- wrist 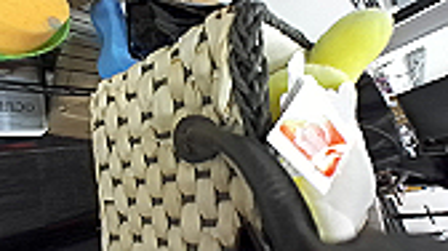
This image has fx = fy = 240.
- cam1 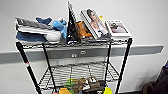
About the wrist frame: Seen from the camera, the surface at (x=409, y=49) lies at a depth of 1.76 meters.
